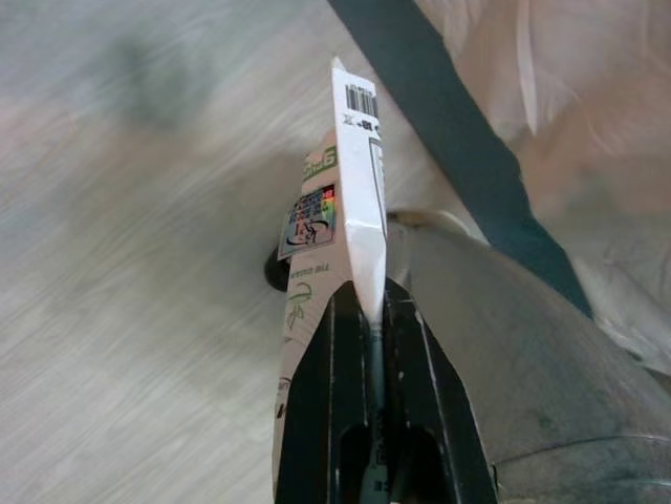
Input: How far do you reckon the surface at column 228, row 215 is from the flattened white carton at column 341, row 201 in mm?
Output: 516mm
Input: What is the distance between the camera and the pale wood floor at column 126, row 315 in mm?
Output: 591mm
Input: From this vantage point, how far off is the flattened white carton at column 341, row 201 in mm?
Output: 114mm
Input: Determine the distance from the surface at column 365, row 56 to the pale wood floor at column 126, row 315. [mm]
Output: 510mm
